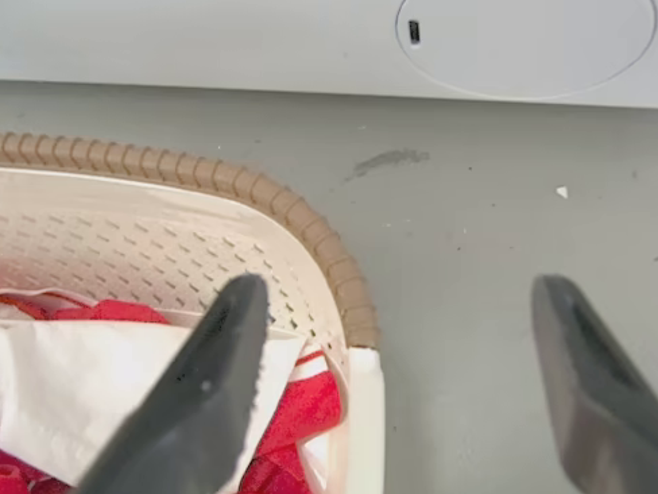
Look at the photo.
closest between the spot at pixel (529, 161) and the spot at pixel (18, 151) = The spot at pixel (18, 151)
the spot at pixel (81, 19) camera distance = 35.7 centimeters
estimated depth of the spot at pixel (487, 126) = 37.3 centimeters
